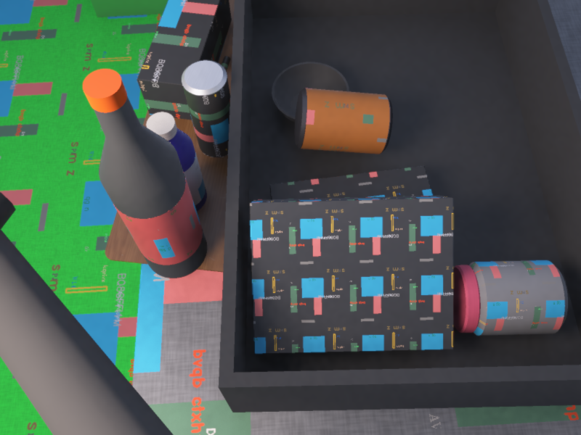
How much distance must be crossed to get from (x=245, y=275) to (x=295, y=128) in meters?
0.20

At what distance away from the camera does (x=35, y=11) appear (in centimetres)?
193.8

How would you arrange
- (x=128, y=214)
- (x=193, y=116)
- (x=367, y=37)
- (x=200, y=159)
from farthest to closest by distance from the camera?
1. (x=367, y=37)
2. (x=200, y=159)
3. (x=193, y=116)
4. (x=128, y=214)

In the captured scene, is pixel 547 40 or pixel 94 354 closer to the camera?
pixel 94 354

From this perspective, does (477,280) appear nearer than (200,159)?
Yes

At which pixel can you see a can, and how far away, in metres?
(208, 106), 0.683 metres

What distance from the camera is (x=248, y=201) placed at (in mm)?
728

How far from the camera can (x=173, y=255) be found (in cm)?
64.6

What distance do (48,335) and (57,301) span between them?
0.04 m

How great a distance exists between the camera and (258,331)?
0.60 m

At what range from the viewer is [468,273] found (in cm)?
61.2

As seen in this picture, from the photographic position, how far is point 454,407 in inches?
24.41

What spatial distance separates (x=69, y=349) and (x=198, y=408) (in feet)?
0.95

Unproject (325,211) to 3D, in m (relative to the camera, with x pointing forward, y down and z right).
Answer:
(0.588, -0.006, 0.036)

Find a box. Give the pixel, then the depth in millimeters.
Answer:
(352, 274), 594 millimeters

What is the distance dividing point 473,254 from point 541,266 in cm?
9.8

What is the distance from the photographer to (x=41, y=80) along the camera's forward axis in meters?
1.79

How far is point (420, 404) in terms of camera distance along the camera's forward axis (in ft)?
1.97

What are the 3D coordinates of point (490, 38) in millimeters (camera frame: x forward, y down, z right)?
(871, -268, 299)
